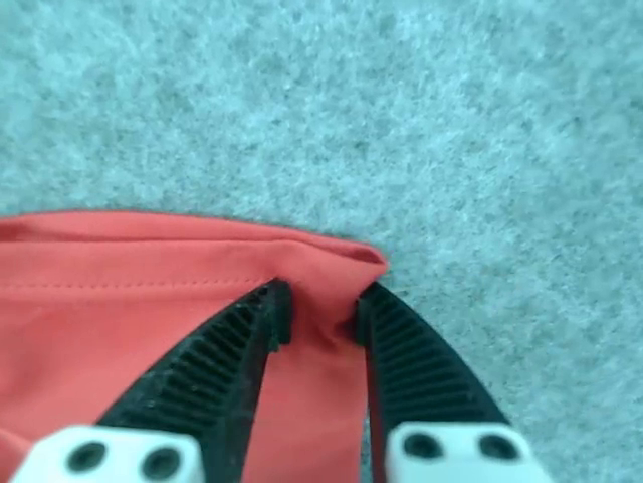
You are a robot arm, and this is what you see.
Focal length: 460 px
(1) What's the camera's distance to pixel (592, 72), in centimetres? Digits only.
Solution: 10.5
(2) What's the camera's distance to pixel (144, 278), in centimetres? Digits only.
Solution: 11.7
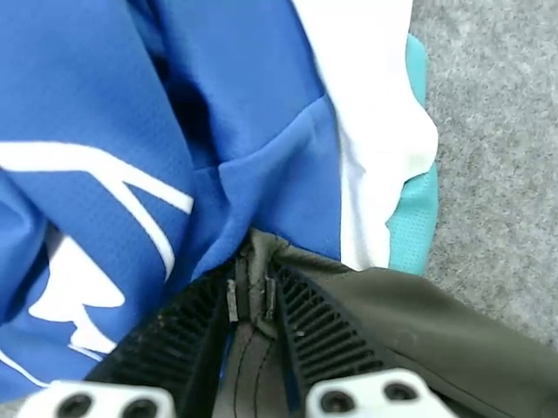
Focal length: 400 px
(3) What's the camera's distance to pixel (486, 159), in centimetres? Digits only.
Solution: 16.4
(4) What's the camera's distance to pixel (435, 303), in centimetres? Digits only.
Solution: 13.9
